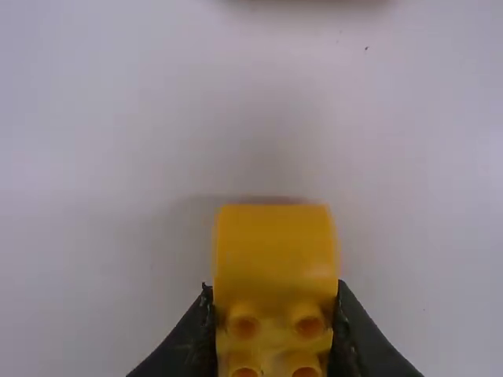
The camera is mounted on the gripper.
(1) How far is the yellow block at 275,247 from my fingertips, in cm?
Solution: Distance is 2.7 cm.
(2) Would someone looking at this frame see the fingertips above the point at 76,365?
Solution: Yes.
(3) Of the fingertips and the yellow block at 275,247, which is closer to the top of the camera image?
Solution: The yellow block at 275,247 is nearer the top of the camera image than the fingertips.
